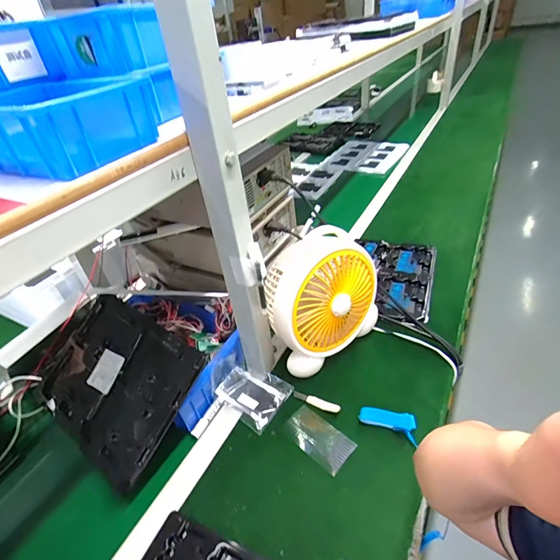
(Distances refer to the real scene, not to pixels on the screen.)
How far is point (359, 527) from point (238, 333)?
0.328 metres

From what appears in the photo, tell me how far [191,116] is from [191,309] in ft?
1.293

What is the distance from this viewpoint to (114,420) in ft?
1.797

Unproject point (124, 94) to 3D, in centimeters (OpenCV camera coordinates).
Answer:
(-15.0, -17.9, 33.9)

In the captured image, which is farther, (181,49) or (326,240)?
(326,240)

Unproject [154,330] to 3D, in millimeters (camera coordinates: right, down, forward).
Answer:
(-210, 84, 588)

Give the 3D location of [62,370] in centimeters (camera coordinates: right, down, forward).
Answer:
(-38.9, 16.1, 62.6)

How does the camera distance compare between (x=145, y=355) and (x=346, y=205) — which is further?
(x=346, y=205)

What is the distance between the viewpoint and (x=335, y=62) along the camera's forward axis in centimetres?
86.8

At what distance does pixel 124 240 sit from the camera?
673mm

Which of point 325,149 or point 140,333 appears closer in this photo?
point 140,333

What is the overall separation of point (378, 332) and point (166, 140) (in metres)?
0.524

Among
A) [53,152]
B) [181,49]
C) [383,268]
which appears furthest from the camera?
[383,268]

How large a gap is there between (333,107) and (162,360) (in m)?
1.903

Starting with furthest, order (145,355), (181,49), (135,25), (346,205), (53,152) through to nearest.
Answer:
1. (346,205)
2. (145,355)
3. (135,25)
4. (181,49)
5. (53,152)

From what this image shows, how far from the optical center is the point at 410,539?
43.9cm

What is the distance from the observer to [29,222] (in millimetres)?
292

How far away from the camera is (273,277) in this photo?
584 millimetres

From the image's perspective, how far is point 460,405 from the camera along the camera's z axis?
1200mm

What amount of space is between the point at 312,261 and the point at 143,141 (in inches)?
11.56

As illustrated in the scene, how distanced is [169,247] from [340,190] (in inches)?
34.97

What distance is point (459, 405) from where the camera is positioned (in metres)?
1.201

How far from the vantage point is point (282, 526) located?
46.4 centimetres
